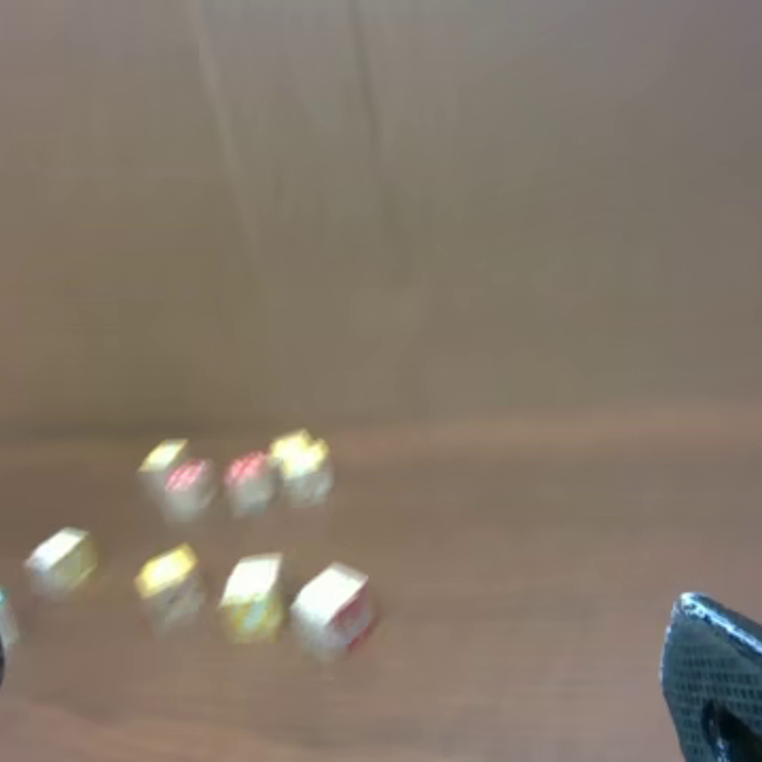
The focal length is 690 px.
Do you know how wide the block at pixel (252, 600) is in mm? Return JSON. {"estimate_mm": 36}
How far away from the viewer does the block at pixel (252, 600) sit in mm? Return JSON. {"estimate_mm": 413}
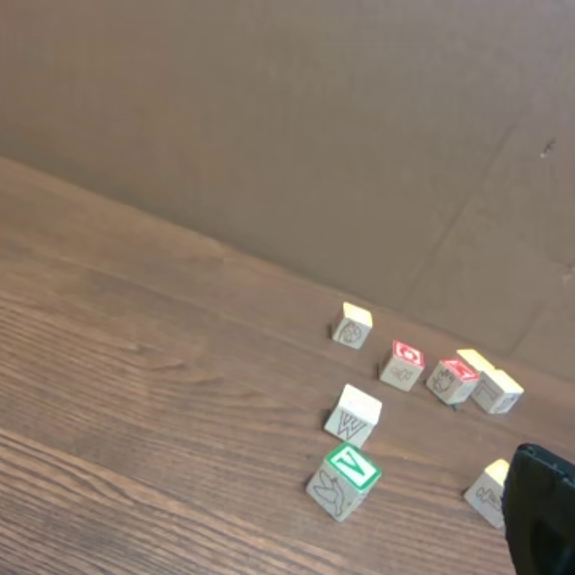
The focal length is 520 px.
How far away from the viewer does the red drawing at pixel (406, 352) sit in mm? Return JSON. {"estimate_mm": 482}
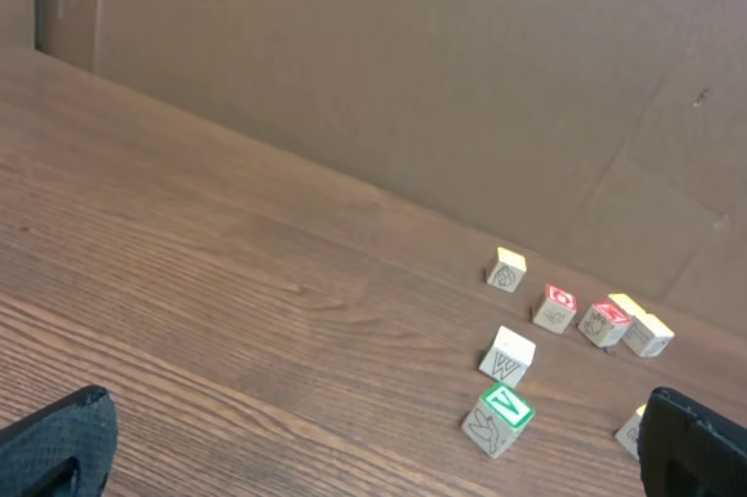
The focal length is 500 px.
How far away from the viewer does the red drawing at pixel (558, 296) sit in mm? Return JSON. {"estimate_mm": 477}
